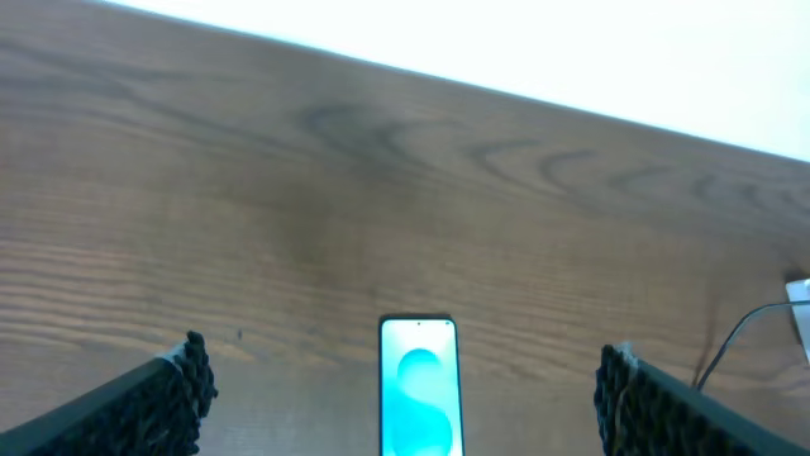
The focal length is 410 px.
### What lateral offset do the fingertips have to make up to be aligned with the phone seen at (420, 379)?
Looks like 11 mm right.

### Along the gripper's pointing direction, how far is the fingertip plane from the phone seen at (420, 379)?
It's 204 mm.

### My camera shows the phone seen at (420, 379); should I move up or down in this frame to point straight at it?
Should be down.

